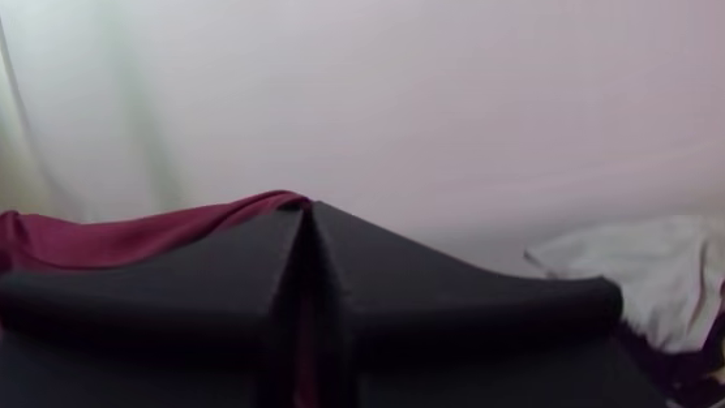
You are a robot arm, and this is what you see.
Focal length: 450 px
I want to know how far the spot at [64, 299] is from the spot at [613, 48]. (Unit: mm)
751

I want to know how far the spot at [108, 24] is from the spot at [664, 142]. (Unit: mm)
1160

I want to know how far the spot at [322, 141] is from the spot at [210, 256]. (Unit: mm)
775

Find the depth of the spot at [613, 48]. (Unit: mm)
603

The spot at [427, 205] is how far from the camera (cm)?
82.5

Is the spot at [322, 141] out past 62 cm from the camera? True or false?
True.

